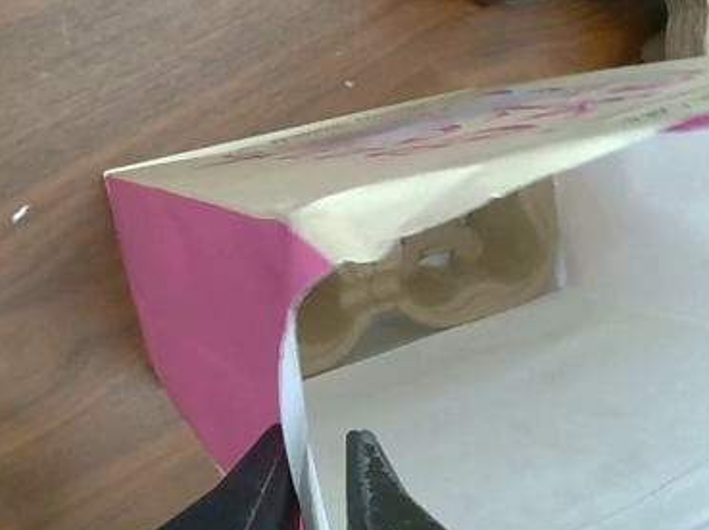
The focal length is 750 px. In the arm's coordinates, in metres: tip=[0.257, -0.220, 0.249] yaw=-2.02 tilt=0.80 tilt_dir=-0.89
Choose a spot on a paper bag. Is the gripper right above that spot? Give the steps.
Paper bag: at (660, 402)
Where the gripper would land: (139, 299)
Error right in the image: about 0.173 m
Error up in the image: about -0.030 m
Image right, in the arm's axes = (cos(yaw), sin(yaw)) = (cos(-2.02), sin(-2.02)) = (-0.434, -0.901)
Image up, in the arm's axes = (-sin(yaw), cos(yaw)) = (0.901, -0.434)
Move = error right * image right + error up * image up = 0.173 * (-0.434, -0.901) + (-0.030) * (0.901, -0.434) = (-0.102, -0.143) m
Target = tip + move = (0.257, -0.220) + (-0.102, -0.143) = (0.155, -0.363) m
Distance to move = sqrt((-0.102)^2 + (-0.143)^2) = 0.176 m
Lined up (within 0.02 m)? 0.176 >= 0.02, so no
